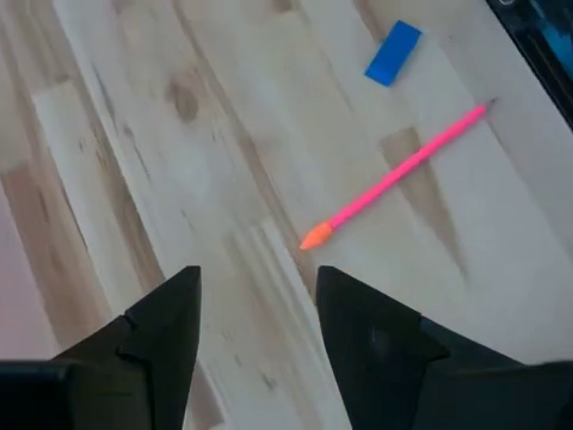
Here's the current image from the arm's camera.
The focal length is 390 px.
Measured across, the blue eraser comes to 0.9 inches.
